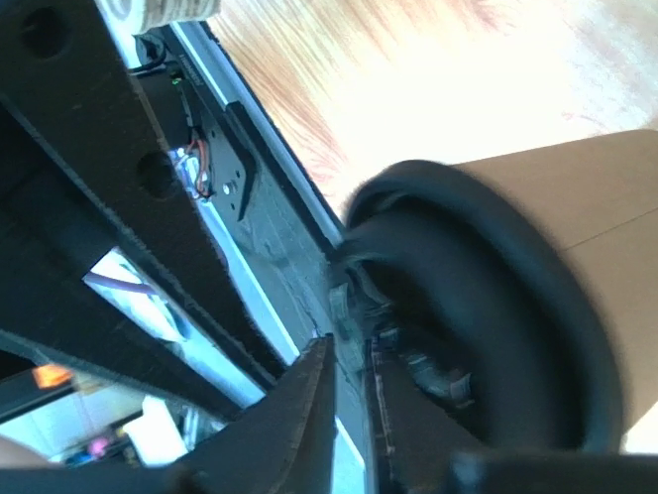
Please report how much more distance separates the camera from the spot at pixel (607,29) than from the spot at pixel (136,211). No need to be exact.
7 cm.
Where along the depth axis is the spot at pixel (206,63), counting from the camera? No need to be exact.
48 cm.
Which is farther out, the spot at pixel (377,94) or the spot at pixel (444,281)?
The spot at pixel (377,94).
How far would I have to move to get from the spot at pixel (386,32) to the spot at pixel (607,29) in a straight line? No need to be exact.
11 cm.
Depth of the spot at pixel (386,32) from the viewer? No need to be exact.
29 cm.
